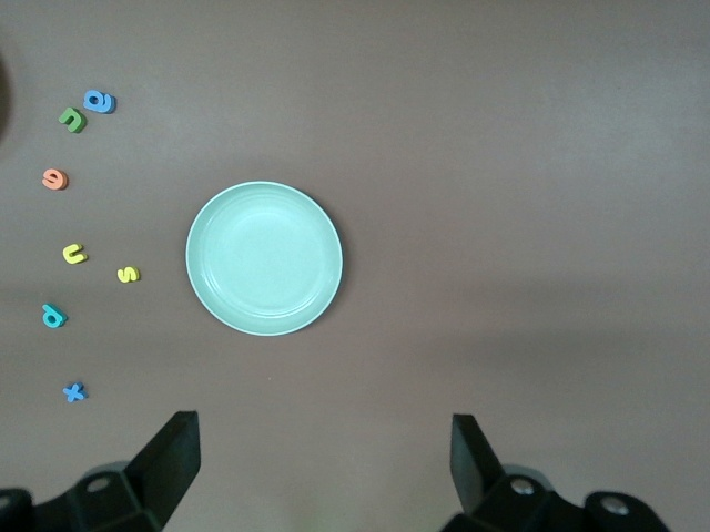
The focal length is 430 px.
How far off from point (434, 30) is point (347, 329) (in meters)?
0.392

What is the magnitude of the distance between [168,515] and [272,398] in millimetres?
501

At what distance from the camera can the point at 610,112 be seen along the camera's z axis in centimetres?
52.6

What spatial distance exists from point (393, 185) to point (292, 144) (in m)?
0.138

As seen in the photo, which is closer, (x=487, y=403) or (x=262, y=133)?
(x=262, y=133)

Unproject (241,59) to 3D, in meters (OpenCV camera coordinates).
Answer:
(-0.143, -0.256, 0.523)

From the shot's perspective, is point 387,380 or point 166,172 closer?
point 166,172

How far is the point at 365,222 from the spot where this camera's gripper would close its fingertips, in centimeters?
41.2

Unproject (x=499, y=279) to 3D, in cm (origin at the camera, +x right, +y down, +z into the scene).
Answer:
(18.8, 1.6, 56.8)

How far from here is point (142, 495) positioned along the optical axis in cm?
11.3

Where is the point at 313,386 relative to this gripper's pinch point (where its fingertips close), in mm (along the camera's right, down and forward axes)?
(-52, 107, 439)

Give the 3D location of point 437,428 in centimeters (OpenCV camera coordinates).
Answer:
(11.4, 22.9, 61.0)

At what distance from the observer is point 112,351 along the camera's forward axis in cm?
59.9

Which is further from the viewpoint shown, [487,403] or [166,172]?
[487,403]

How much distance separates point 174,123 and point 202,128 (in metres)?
0.036

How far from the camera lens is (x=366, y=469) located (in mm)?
625

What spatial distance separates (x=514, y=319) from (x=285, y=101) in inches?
16.18

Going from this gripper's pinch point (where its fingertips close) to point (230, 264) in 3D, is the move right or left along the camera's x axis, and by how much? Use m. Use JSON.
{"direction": "left", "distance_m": 0.158}

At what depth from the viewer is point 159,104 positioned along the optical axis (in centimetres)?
53.5

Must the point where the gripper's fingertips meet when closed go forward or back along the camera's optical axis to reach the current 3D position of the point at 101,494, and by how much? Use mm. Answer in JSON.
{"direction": "back", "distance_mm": 62}

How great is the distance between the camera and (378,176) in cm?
54.6

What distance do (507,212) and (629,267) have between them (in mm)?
181

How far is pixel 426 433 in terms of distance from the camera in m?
0.612

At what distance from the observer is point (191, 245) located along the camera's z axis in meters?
0.543

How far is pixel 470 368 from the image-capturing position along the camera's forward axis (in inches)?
23.30
